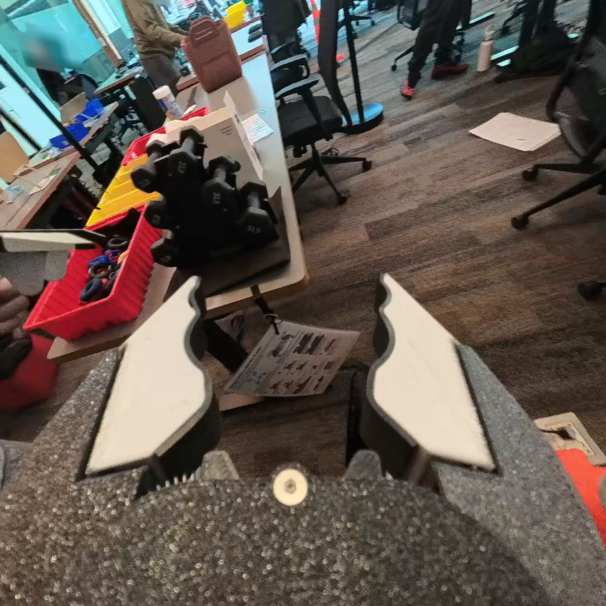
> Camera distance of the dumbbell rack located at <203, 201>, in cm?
65.1
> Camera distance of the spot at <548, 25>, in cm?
223.1
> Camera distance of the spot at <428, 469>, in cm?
6.2
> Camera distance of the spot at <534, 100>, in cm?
205.6
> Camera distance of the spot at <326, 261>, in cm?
177.0
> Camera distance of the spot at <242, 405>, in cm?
133.5
